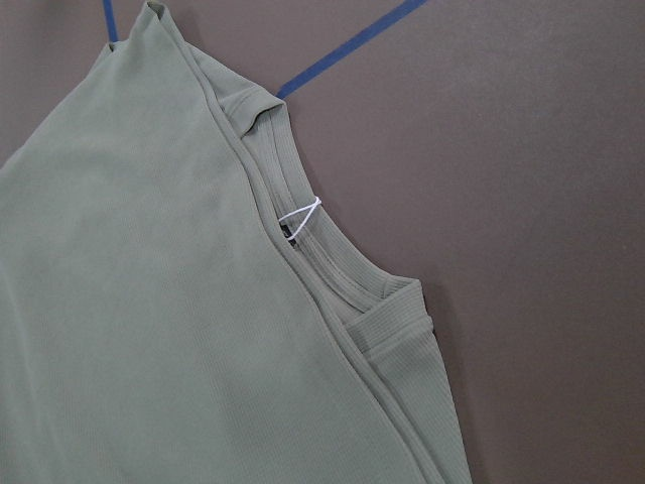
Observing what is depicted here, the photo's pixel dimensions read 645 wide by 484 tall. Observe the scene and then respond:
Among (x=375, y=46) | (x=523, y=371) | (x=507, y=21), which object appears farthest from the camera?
(x=375, y=46)

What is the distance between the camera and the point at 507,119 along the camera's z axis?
25.1cm

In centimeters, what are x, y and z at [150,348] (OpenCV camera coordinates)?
(-12.0, 7.5, 32.4)

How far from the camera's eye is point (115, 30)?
0.448 m

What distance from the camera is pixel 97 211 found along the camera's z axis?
0.388m

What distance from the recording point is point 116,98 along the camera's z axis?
415 mm

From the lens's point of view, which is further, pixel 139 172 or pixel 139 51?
pixel 139 51

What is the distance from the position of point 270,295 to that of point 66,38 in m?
0.393

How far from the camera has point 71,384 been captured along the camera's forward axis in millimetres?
351

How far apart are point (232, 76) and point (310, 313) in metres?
0.195

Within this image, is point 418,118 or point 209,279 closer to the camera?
point 418,118

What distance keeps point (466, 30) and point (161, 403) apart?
0.992 ft

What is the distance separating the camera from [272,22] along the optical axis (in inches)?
13.84

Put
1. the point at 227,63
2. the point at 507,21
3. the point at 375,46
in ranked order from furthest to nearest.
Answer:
the point at 227,63, the point at 375,46, the point at 507,21

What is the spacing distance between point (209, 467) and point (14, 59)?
1.665ft

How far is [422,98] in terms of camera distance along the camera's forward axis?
27.7cm

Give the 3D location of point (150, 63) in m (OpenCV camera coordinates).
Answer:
(-0.150, -0.154, 0.405)

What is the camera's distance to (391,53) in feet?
0.970

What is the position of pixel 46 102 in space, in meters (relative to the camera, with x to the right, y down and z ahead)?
(-0.281, -0.140, 0.471)

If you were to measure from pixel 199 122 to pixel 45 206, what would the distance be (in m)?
0.181

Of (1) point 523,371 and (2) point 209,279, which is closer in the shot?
(1) point 523,371

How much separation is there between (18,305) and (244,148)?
0.834 feet

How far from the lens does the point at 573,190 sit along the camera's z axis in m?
0.227
